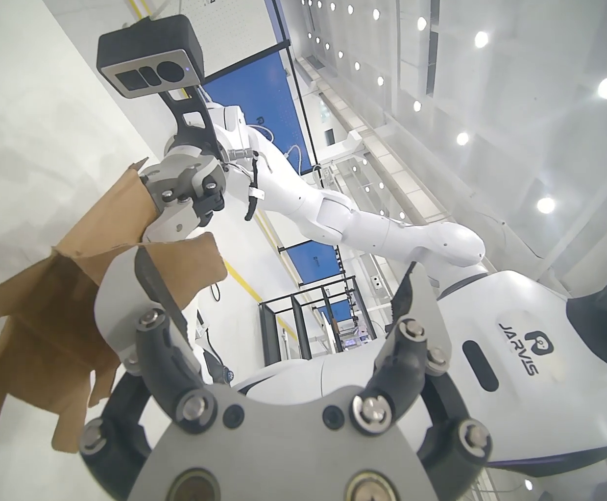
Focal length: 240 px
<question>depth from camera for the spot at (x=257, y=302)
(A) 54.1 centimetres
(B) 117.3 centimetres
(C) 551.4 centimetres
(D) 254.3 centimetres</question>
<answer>(D) 254.3 centimetres</answer>
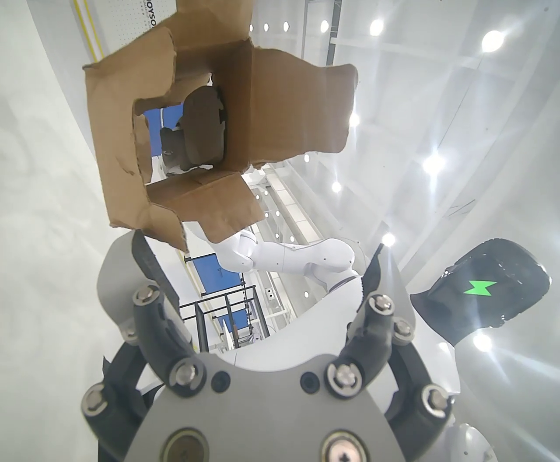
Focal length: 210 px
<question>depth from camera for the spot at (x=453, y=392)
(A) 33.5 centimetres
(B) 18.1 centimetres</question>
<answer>(A) 33.5 centimetres</answer>
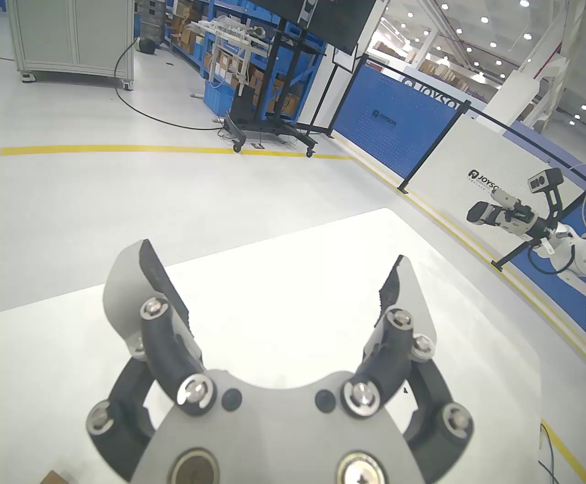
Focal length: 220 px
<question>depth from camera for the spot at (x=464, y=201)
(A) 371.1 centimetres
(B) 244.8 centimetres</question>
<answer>(B) 244.8 centimetres</answer>
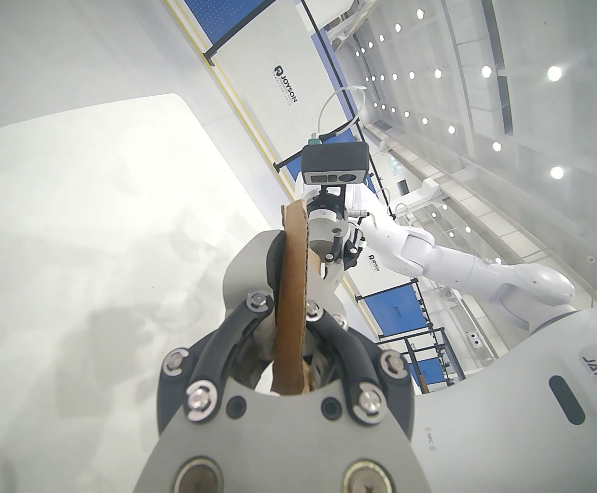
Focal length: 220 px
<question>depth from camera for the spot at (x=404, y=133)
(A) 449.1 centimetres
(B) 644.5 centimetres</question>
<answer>(B) 644.5 centimetres</answer>
